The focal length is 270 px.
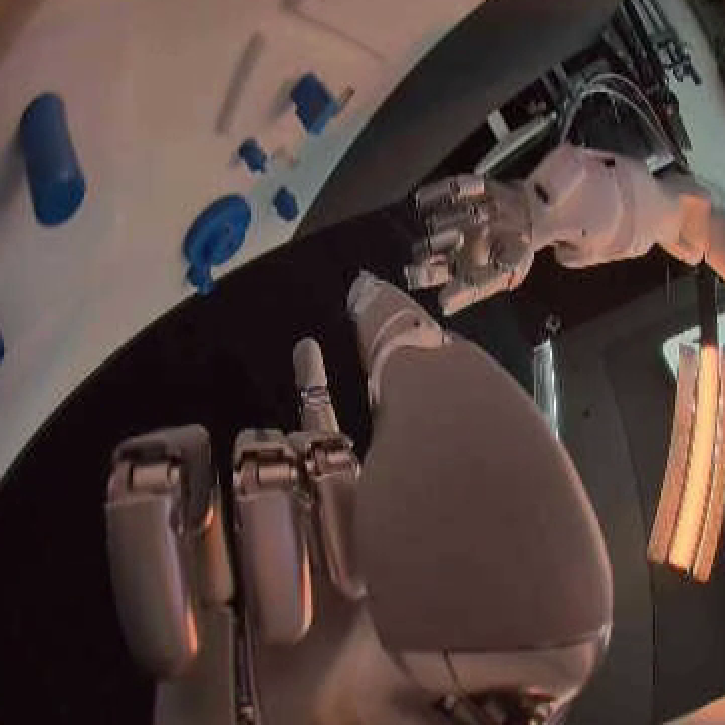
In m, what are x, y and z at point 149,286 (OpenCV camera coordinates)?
(-0.169, -0.053, 0.177)

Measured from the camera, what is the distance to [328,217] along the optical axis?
16.38 inches

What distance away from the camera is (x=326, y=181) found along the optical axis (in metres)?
0.30

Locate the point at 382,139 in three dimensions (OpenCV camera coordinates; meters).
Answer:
(0.021, -0.223, 0.298)

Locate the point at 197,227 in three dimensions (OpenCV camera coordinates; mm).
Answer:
(-121, -81, 173)

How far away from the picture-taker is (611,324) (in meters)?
1.84

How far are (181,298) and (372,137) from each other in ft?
0.81

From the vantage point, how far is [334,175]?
11.77 inches

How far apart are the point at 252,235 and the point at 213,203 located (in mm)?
94

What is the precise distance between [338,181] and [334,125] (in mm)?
121

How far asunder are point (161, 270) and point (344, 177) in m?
0.24

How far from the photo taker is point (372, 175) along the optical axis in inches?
15.40

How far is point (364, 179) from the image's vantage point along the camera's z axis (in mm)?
383

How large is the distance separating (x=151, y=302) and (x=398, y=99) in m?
0.28

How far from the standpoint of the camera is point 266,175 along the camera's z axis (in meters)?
0.20

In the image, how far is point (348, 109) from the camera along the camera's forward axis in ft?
0.64

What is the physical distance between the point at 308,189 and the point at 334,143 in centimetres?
5.8

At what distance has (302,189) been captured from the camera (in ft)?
0.89
